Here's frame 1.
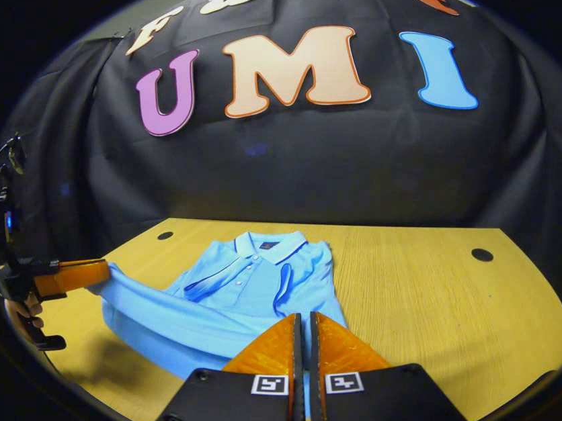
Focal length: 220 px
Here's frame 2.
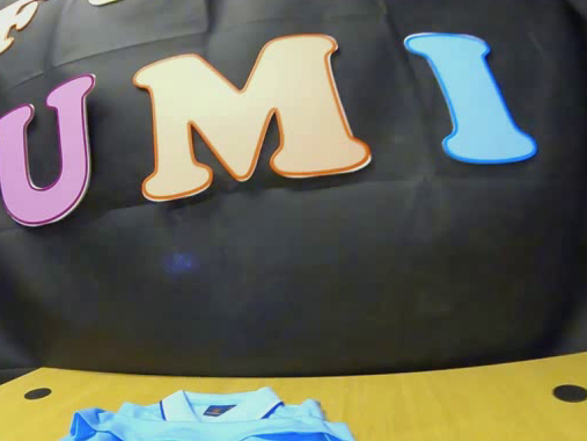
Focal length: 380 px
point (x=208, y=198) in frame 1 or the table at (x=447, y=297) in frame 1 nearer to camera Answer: the table at (x=447, y=297) in frame 1
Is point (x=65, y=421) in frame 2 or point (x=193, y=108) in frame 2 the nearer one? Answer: point (x=65, y=421) in frame 2
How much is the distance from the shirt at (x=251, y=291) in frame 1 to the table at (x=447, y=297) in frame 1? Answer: about 0.336 m
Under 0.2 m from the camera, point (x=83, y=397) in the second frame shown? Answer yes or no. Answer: no
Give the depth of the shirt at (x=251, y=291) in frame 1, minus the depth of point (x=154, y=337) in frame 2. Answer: -0.220 m
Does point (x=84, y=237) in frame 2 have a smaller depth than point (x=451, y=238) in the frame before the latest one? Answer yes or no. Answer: no
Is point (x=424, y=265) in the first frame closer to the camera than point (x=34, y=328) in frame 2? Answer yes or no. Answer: yes
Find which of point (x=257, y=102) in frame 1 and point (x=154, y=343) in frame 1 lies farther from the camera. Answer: point (x=257, y=102) in frame 1
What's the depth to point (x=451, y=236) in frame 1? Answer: about 0.411 m
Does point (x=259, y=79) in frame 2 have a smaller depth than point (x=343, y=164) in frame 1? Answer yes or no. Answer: no
